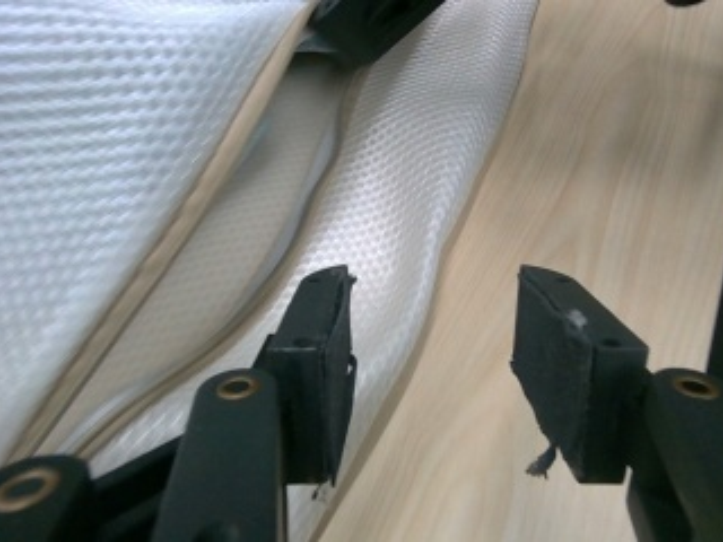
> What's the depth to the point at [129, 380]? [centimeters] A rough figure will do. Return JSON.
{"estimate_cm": 16}
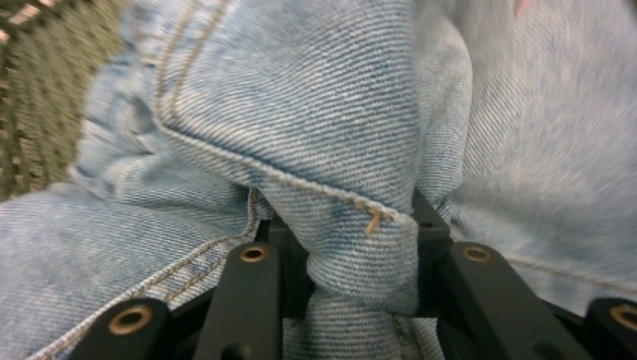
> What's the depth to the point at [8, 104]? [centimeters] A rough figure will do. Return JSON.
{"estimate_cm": 18}
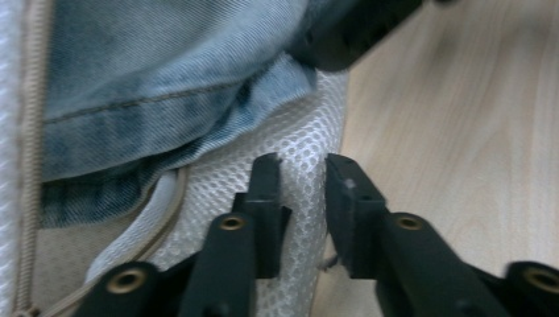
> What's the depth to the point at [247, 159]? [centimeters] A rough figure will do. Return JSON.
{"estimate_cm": 10}
